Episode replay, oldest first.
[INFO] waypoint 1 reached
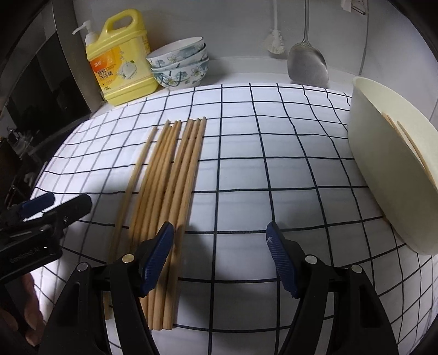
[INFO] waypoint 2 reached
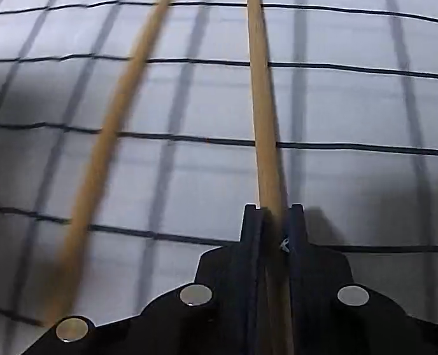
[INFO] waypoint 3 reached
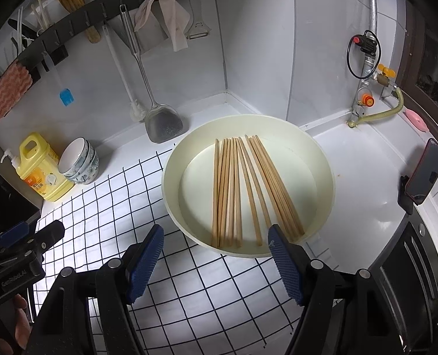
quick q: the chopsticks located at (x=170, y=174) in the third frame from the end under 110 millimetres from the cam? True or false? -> False
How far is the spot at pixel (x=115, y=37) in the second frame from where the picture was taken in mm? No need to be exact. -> Roughly 176 millimetres
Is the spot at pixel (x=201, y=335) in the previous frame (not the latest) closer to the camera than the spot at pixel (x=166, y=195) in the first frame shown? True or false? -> True
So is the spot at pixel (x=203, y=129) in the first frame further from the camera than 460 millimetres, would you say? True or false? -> False
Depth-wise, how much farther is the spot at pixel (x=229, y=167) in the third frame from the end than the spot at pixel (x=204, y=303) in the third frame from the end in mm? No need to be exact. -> Roughly 67 millimetres
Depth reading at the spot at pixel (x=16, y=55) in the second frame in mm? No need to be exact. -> Roughly 181 millimetres
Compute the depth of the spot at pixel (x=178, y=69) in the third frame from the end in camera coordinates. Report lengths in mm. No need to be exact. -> Roughly 234 millimetres
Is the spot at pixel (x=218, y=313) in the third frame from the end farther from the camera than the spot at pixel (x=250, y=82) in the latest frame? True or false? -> False
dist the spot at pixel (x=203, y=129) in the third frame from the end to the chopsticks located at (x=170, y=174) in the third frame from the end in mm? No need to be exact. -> Roughly 78 millimetres
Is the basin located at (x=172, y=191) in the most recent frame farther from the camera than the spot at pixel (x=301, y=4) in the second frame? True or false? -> True
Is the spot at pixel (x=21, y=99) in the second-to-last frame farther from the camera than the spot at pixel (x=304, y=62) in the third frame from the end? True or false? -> False
